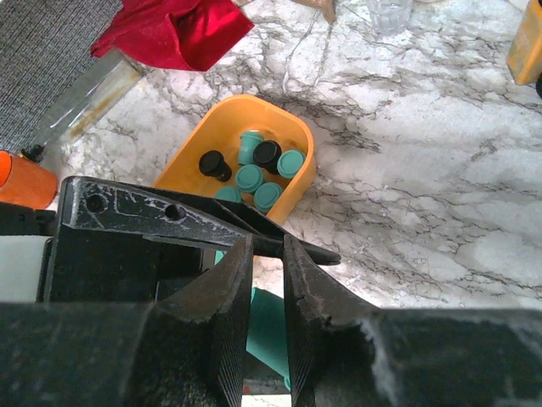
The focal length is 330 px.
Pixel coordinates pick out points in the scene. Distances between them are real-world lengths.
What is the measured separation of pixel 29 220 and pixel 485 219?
0.392 metres

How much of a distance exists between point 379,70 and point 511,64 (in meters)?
0.145

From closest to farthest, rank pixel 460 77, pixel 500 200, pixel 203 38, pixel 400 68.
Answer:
pixel 500 200 → pixel 460 77 → pixel 400 68 → pixel 203 38

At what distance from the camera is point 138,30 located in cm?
57.1

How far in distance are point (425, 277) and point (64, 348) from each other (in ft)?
1.186

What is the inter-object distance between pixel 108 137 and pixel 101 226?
505mm

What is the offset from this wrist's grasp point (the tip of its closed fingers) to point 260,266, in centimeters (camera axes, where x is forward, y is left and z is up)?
(25.8, 1.0, -5.7)

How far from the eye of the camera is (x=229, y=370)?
7.9 centimetres

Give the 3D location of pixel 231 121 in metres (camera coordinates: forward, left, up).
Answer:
(0.454, 0.056, 0.114)

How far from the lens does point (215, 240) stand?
0.519 feet

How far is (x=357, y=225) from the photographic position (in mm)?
383

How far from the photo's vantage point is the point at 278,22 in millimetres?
528

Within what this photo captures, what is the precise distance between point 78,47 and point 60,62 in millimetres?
46

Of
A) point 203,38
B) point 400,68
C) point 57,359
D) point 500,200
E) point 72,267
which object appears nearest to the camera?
point 57,359

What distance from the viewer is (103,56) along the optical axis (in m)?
0.578

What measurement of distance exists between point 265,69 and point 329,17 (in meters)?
0.121

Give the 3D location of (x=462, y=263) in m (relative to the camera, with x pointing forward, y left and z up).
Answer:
(0.333, -0.192, -0.058)

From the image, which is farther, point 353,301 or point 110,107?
point 110,107

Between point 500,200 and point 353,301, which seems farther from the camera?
point 500,200

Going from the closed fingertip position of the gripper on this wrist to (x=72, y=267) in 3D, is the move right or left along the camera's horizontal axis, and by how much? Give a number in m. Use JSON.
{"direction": "left", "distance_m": 0.084}

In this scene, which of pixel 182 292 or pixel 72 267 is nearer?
pixel 182 292

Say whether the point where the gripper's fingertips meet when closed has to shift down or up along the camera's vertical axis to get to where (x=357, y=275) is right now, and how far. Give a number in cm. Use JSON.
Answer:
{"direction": "down", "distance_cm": 5.9}

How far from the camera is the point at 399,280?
348 mm

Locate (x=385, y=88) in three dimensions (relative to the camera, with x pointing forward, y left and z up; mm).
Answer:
(425, -145, 150)

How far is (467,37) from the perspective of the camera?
1.341 ft

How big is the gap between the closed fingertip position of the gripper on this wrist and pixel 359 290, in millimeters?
244

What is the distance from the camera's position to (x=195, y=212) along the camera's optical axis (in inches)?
6.08
